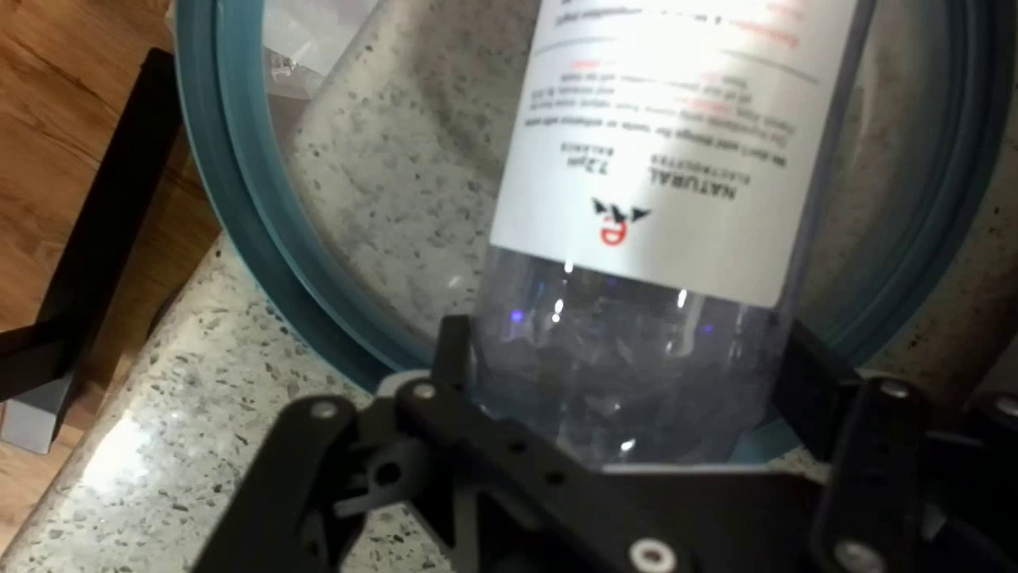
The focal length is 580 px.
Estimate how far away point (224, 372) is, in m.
0.201
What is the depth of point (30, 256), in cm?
102.9
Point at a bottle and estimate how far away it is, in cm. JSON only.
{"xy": [660, 159], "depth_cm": 12.0}
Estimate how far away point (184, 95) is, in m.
0.170
